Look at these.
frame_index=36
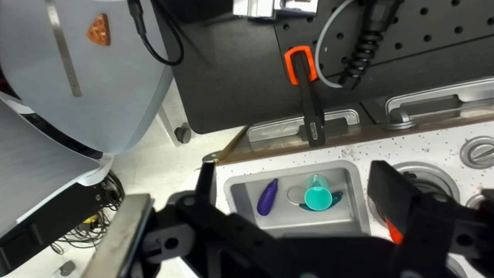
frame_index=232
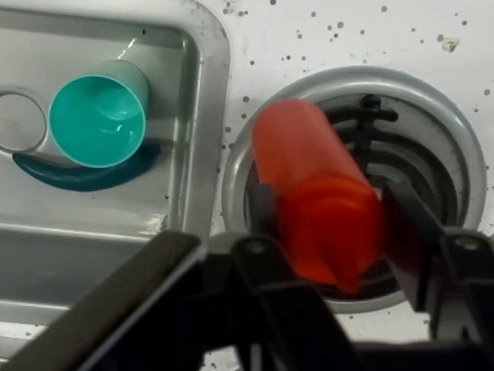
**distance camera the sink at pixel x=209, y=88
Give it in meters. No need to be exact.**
0.27 m

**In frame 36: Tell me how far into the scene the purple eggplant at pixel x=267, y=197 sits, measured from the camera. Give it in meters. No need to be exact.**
0.61 m

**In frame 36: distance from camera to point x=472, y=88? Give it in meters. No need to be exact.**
0.51 m

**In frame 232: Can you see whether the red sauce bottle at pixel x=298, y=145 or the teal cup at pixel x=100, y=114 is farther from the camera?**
The teal cup

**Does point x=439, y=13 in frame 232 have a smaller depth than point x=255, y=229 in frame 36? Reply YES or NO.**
NO

